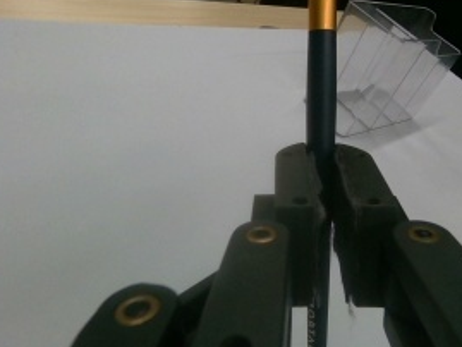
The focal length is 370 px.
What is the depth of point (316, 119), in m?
0.088
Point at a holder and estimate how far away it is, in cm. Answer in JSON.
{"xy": [389, 67], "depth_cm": 29.0}
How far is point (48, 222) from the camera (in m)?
0.183
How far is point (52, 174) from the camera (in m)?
0.203
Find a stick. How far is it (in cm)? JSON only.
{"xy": [320, 76], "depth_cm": 8.7}
